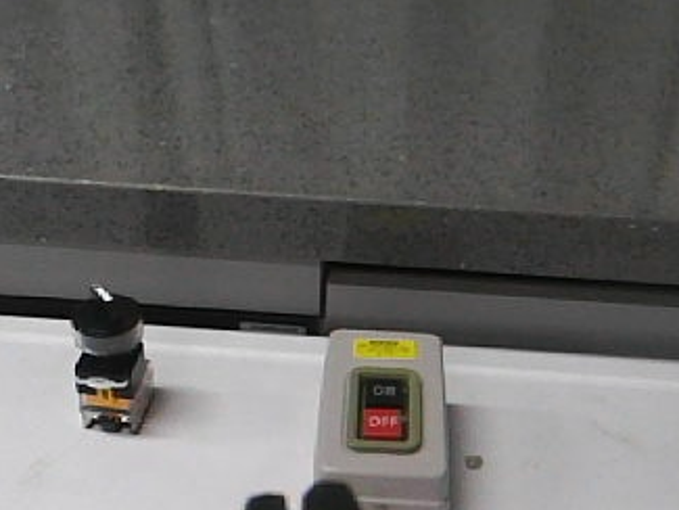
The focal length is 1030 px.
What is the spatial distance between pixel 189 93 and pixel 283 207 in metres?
0.138

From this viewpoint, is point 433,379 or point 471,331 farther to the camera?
point 471,331

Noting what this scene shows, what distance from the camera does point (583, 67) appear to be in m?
0.681

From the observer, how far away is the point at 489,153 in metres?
0.577

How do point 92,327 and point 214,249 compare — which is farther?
point 214,249

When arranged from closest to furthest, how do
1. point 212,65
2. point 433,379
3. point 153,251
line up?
point 433,379, point 153,251, point 212,65

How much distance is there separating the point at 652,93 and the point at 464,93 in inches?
4.52

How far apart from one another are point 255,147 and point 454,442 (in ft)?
0.640

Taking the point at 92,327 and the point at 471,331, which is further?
the point at 471,331

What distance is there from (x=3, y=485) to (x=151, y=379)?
3.60 inches

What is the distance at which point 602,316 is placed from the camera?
0.575 metres

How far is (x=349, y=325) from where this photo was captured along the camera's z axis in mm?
596

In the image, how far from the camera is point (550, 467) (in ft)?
1.663

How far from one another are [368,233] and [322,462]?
145mm

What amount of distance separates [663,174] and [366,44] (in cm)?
23.3

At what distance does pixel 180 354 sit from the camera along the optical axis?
22.45 inches

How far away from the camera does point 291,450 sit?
0.512 m

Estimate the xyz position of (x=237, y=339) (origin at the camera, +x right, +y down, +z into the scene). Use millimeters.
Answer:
(-58, 48, 583)

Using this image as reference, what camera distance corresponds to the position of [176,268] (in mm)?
579

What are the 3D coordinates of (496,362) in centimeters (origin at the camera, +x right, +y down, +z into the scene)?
(8.7, 6.0, 57.4)

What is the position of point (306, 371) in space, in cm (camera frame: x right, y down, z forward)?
(-1.8, 6.4, 56.3)

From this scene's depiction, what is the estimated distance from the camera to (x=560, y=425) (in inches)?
21.00

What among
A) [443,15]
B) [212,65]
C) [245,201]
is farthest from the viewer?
[443,15]
